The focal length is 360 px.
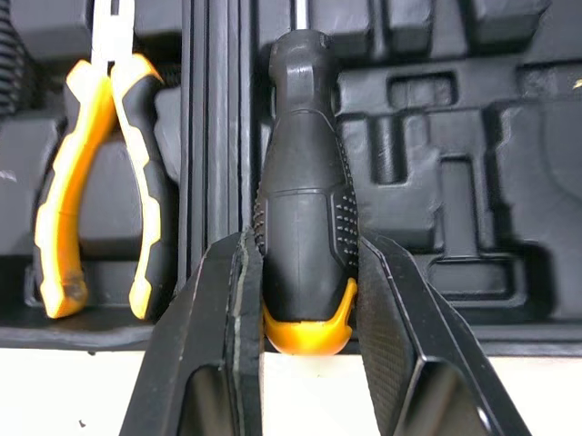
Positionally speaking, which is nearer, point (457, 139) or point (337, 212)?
point (337, 212)

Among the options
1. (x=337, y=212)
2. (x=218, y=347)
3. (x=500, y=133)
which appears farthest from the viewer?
(x=500, y=133)

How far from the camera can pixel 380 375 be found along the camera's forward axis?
7.0 centimetres

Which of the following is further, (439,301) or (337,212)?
(337,212)

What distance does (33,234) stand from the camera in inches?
5.21

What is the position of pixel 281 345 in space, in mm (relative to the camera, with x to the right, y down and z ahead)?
(-2, 30, 82)

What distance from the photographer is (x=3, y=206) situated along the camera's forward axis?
0.447 feet

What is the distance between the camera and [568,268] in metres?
0.111

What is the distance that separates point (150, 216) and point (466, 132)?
117 millimetres

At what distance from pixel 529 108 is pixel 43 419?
0.819 ft

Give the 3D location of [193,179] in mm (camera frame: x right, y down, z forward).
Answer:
(-33, -13, 122)

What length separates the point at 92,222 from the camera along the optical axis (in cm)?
13.2

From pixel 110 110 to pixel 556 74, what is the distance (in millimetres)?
168

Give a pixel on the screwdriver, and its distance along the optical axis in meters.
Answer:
[305,136], 0.095 meters

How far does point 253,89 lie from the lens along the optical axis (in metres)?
0.126

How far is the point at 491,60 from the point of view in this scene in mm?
129

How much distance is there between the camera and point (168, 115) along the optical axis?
131mm

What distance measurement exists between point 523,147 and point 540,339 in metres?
0.062
